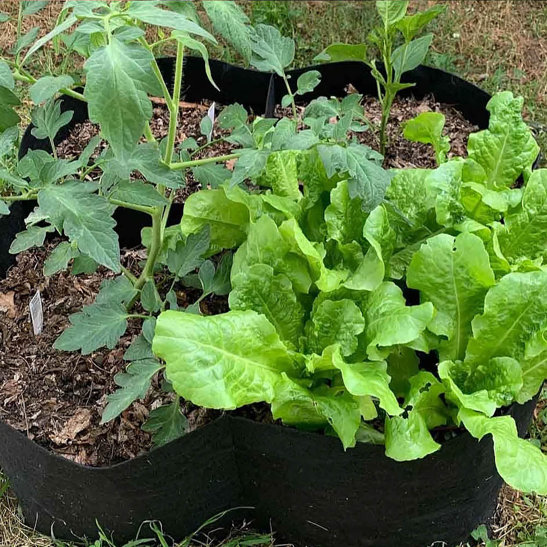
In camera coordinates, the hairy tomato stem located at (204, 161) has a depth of 145 cm.
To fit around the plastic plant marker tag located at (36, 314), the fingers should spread 2 cm.
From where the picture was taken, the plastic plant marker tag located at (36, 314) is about 154 cm away.
